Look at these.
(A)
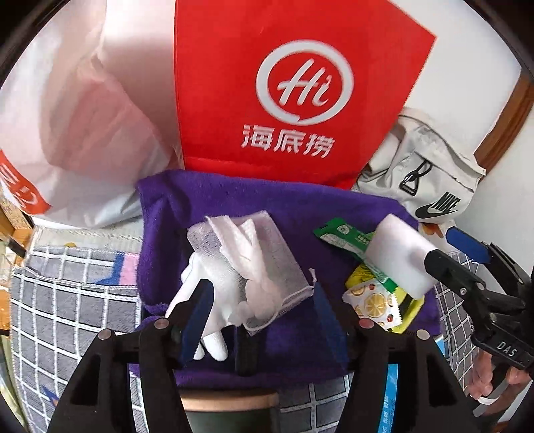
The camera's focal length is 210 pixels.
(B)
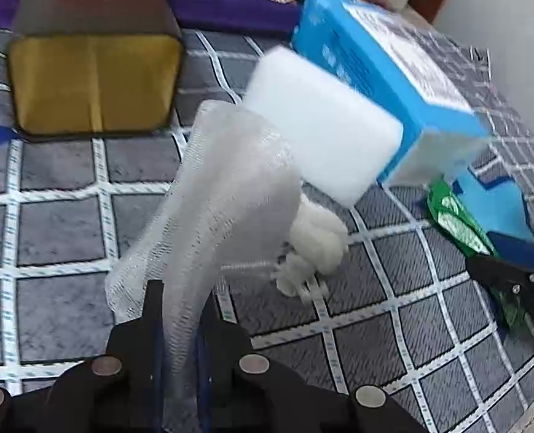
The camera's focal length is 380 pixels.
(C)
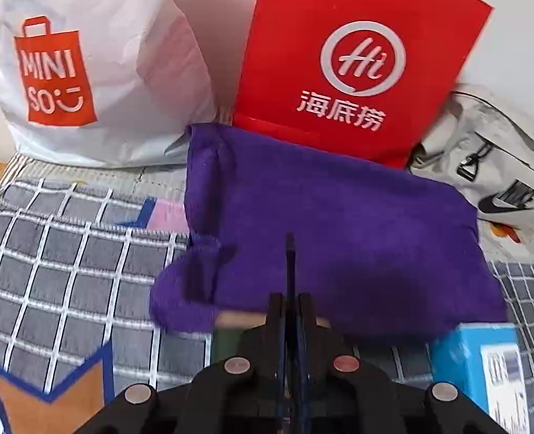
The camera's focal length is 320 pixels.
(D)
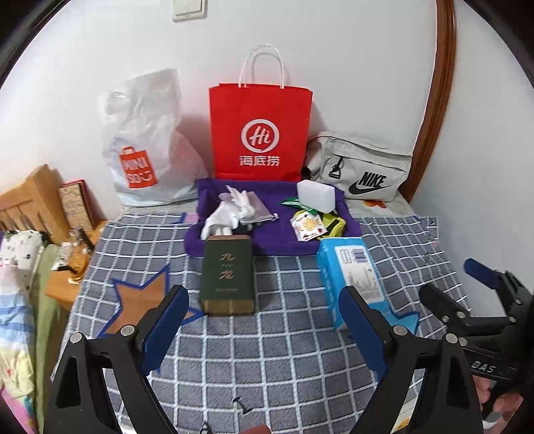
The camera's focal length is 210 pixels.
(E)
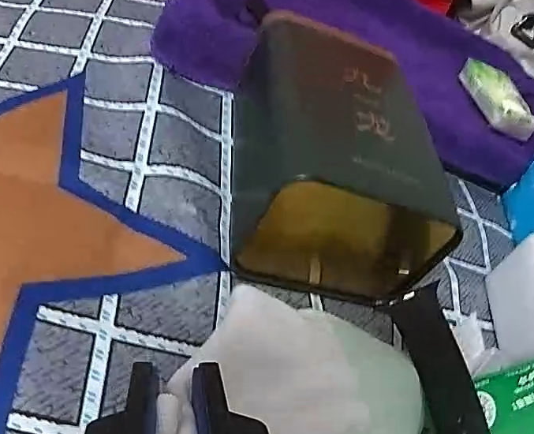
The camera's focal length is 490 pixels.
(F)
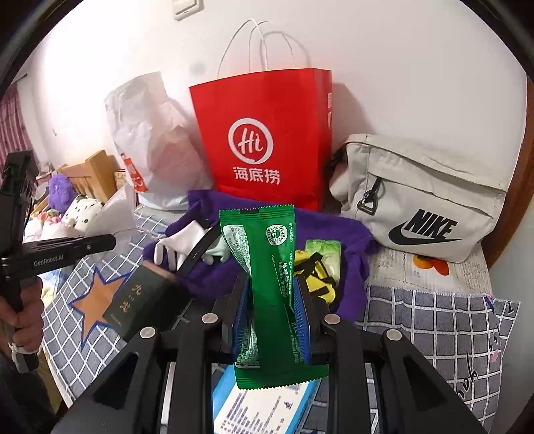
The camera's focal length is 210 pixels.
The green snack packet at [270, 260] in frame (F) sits 113 mm from the camera.
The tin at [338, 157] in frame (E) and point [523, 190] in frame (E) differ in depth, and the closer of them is the tin at [338, 157] in frame (E).
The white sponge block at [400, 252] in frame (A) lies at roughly 160 mm from the camera.
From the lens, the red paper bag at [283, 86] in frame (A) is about 140 mm away.
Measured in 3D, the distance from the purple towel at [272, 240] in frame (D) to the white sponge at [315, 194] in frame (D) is 128 mm.
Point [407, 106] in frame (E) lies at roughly 214 mm from the camera.
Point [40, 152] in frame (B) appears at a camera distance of 155 mm.
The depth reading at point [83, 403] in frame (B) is 58 mm.
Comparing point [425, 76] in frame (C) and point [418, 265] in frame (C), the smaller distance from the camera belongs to point [425, 76] in frame (C).
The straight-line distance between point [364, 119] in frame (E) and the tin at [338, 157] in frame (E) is 31 mm.
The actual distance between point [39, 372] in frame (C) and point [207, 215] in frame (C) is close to 200 mm.
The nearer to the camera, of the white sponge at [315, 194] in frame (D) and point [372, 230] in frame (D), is the white sponge at [315, 194] in frame (D).
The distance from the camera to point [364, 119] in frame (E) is 188 mm.
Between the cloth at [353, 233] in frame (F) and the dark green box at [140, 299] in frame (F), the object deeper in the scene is the cloth.
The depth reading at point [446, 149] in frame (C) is 374 mm.
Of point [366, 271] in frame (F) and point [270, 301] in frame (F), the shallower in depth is point [270, 301] in frame (F).
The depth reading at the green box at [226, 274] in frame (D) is 290 mm.
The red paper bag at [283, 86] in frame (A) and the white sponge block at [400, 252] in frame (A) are 181 mm apart.
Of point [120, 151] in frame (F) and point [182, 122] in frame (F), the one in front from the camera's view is point [120, 151] in frame (F).
